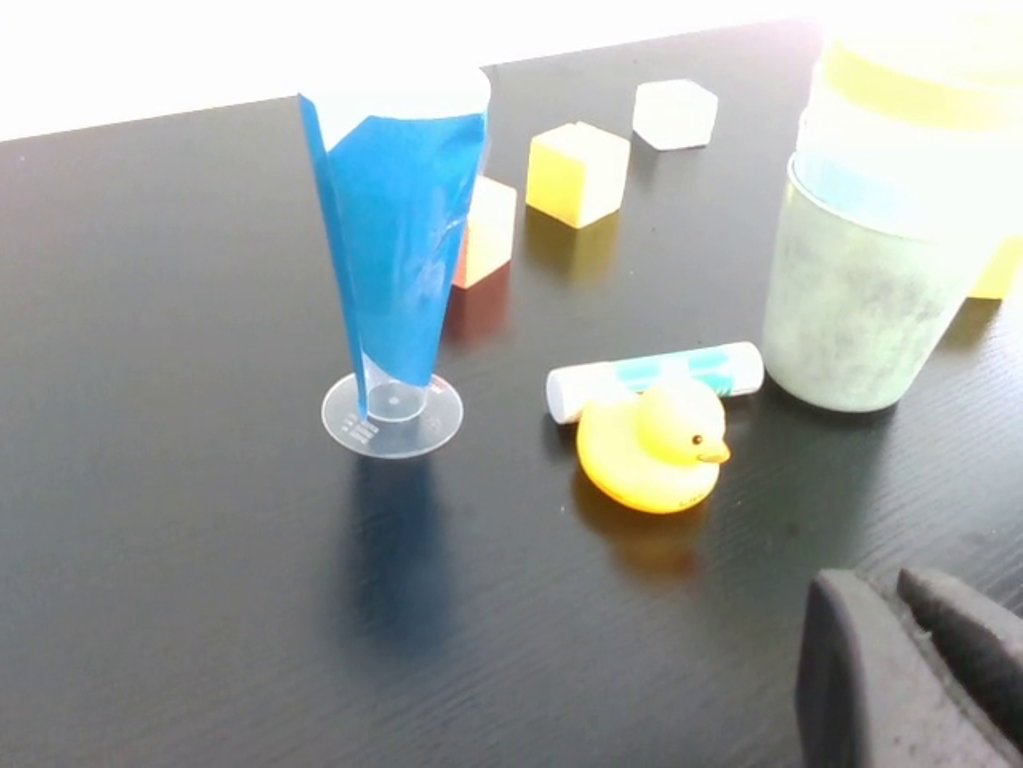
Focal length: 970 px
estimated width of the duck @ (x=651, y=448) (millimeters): 48
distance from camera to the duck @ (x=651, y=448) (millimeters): 308
